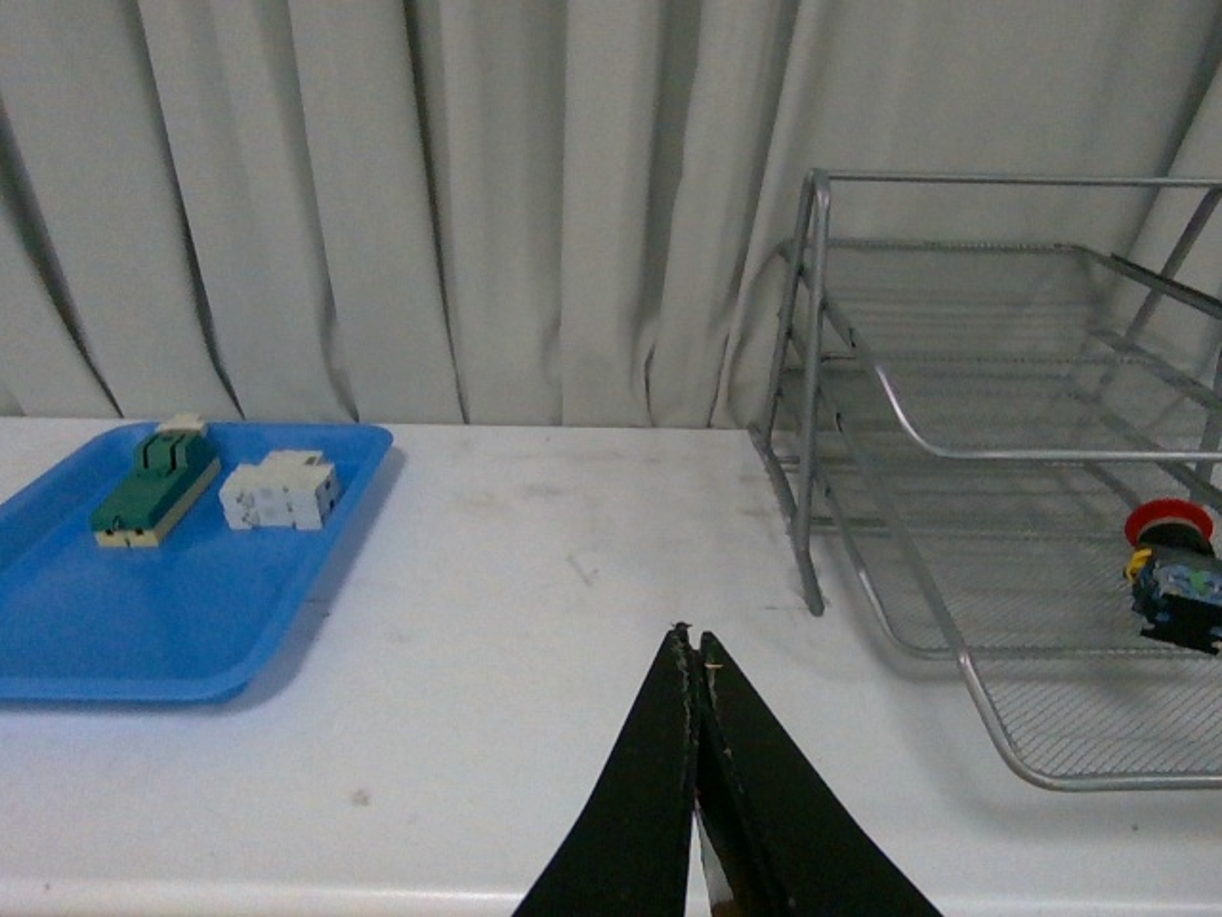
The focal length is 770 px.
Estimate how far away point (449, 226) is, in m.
0.639
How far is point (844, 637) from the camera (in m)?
0.494
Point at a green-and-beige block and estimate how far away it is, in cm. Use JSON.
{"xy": [155, 488], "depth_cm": 59.0}
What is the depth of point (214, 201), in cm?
61.7
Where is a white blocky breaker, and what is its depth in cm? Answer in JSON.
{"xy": [279, 490], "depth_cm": 57.4}
